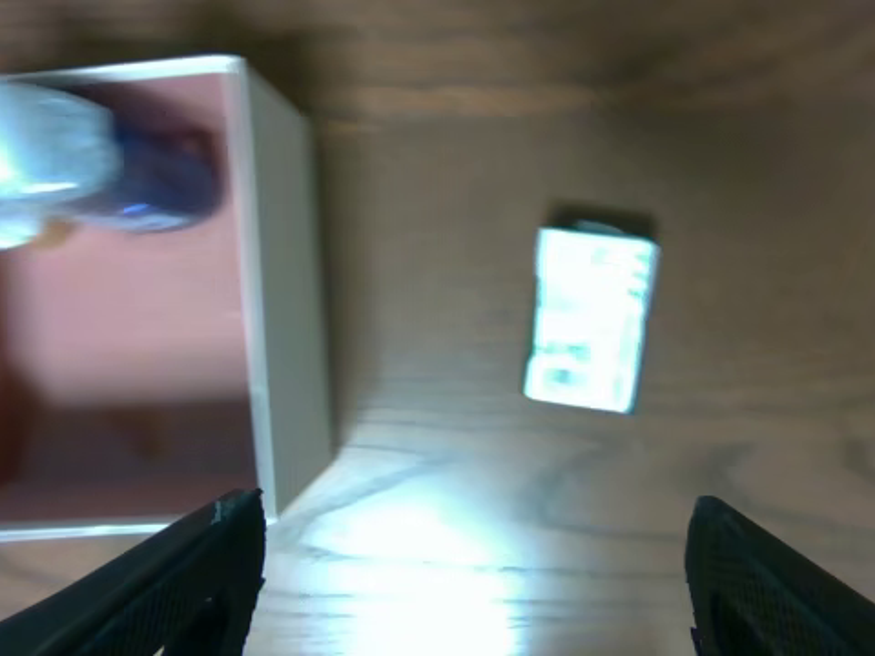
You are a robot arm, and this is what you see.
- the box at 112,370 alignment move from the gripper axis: 0.204 m left and 0.091 m down
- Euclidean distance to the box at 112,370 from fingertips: 0.313 m
